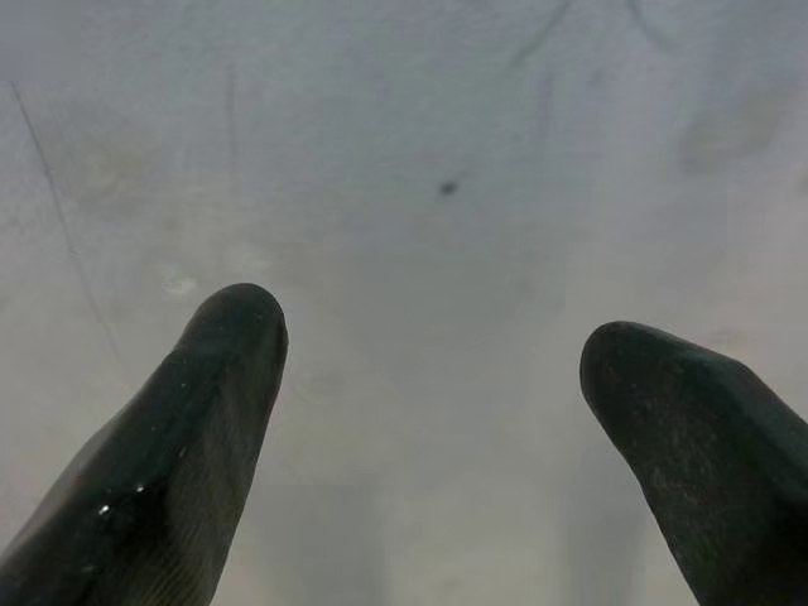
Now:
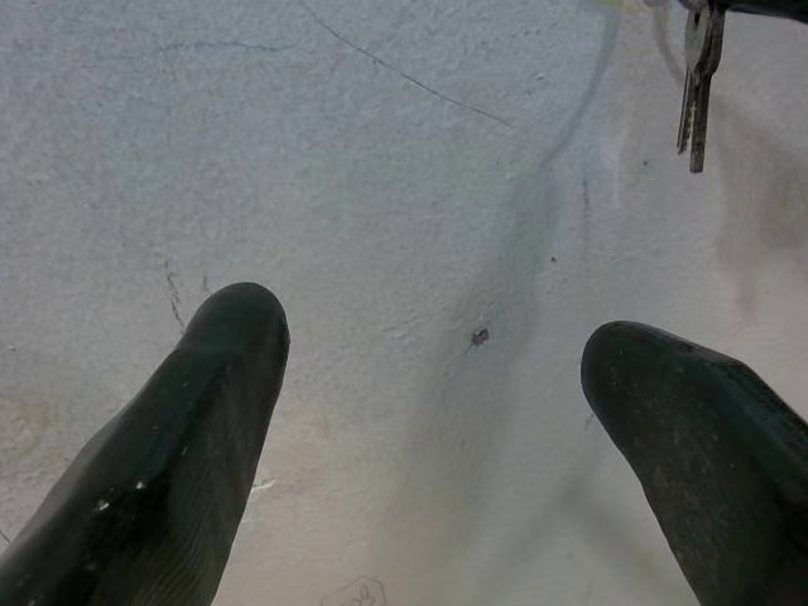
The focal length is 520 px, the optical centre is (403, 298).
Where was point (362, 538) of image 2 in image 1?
[336, 337]
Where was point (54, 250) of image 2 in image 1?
[191, 66]
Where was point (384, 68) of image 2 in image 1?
out of view
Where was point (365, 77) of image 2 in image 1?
out of view
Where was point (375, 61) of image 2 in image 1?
out of view
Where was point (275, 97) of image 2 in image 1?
out of view
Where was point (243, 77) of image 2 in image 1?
out of view
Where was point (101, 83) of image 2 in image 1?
out of view
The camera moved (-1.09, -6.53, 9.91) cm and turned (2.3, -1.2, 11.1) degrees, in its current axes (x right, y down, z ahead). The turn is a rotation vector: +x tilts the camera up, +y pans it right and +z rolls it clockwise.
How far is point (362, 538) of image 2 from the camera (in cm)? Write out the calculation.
Match in image 1: (336, 337)
Lens distortion: small
Without the rotation = (336, 337) rotated by (-2.3, 1.2, -11.1) degrees = (358, 369)
Shift in y = 369 - 538 = -169 px
Pixels from centre = 369 - 298 = 71 px
Depth = (focal length × move down - pixels from centre × move ahead) / shift = (520 × (-6.53) - 71 × 9.91) / (-169) = (-3395.6 - 703.61) / (-169) = -4099.21 / (-169) = 24.3 cm
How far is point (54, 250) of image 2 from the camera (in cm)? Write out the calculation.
Match in image 1: (191, 66)
Lens distortion: small
Without the rotation = (191, 66) rotated by (-2.3, 1.2, -11.1) degrees = (169, 135)
Shift in x = 169 - 54 = 115 px
Pixels from centre = 169 - 403 = -234 px
Depth = (focal length × move right - pixels from centre × move ahead) / shift = (520 × (-1.09) - (-234) × 9.91) / 115 = (-566.8 - (-2318.94)) / 115 = 1752.14 / 115 = 15.2 cm
